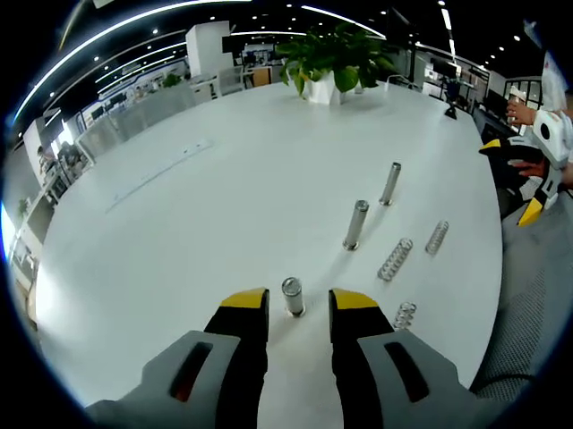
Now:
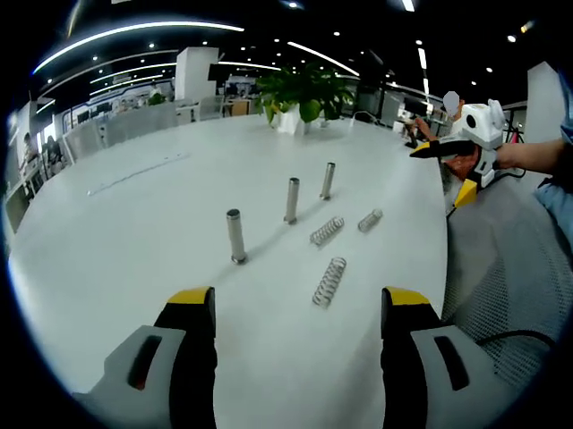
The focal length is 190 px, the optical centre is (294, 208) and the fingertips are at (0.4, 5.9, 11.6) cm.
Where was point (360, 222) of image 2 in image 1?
[428, 242]
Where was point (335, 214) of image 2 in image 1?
[401, 235]
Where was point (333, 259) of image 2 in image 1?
[403, 304]
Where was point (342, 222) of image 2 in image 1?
[410, 246]
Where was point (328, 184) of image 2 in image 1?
[390, 188]
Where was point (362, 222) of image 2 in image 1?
[430, 244]
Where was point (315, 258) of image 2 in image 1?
[383, 301]
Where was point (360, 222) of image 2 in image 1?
[428, 244]
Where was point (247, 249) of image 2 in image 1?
[304, 295]
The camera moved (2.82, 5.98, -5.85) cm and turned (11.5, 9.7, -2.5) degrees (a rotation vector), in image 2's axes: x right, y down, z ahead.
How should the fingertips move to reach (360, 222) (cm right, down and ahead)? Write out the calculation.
Same point in image 1: (428, 242)
Lens distortion: too large to triangulate
Depth by eye ≈ 24.3 cm
Right of the camera ≈ 8.9 cm
Down from the camera ≈ 1.8 cm
Offset = (right, down, depth) - fingertips = (8.9, 1.8, 24.3) - (0.4, 5.9, 11.6) = (8.5, -4.1, 12.7) cm
Would closing now pinch that exact spot? no
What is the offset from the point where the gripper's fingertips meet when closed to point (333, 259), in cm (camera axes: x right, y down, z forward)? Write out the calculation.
Same point in image 1: (403, 304)
Lens distortion: too large to triangulate
Depth by eye ≈ 19.1 cm
Right of the camera ≈ 4.1 cm
Down from the camera ≈ 5.4 cm
Offset = (right, down, depth) - fingertips = (4.1, 5.4, 19.1) - (0.4, 5.9, 11.6) = (3.7, -0.5, 7.5) cm
Would closing now pinch that exact spot? no
